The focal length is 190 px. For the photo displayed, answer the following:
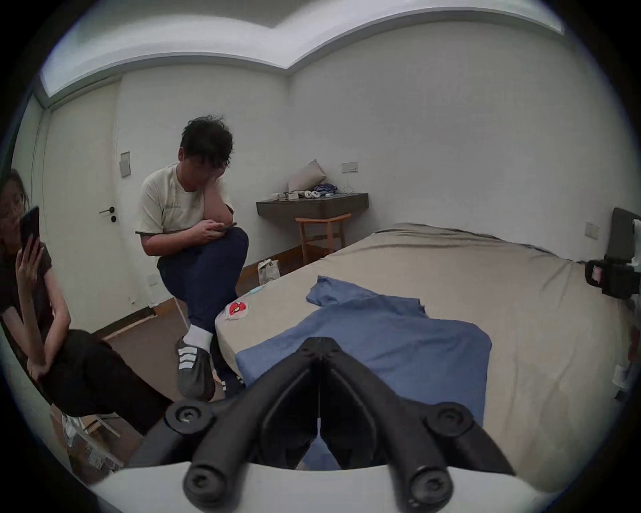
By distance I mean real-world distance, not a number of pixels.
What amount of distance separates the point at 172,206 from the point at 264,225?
133.5cm

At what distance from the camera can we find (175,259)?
62.5 cm

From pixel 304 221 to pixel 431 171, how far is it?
3.400ft

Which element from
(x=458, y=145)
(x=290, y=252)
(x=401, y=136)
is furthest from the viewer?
(x=290, y=252)

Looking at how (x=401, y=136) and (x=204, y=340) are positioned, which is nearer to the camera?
(x=204, y=340)

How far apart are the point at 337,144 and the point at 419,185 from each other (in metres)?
0.892

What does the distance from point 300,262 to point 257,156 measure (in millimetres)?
1293

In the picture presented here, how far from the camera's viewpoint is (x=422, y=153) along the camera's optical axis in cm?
116.0

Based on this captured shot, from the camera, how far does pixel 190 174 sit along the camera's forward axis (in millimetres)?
607

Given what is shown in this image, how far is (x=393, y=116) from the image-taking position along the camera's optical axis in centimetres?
117.9

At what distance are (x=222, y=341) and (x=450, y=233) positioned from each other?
55.18 inches

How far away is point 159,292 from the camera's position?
142.1cm

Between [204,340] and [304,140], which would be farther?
[304,140]

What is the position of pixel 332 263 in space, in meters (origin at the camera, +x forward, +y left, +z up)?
(0.852, -0.054, -0.026)

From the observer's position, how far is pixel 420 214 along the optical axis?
134.8cm

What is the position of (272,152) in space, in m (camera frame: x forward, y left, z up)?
(1.852, 0.528, 1.159)

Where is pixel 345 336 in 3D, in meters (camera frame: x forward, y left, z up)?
(0.421, -0.058, -0.186)

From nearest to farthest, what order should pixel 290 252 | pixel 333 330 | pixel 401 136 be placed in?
pixel 333 330 < pixel 401 136 < pixel 290 252

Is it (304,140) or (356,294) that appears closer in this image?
(356,294)

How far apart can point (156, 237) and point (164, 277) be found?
17.8 cm

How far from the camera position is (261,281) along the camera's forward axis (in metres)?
1.387

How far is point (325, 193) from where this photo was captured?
1.507 metres

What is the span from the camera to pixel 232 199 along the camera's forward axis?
1697 millimetres
